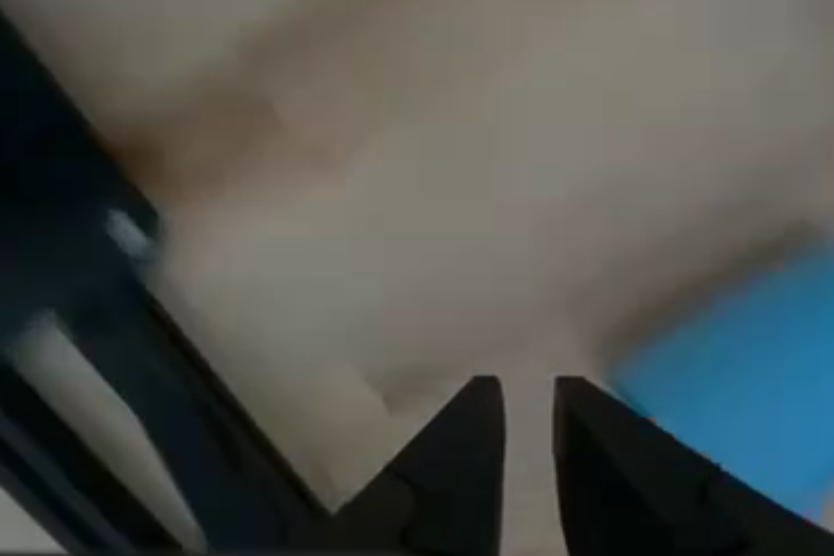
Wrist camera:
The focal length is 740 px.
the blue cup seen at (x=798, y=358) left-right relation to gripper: right
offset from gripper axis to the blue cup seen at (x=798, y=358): 3.9 inches to the right, then 1.9 inches down
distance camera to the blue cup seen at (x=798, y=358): 9.5 inches
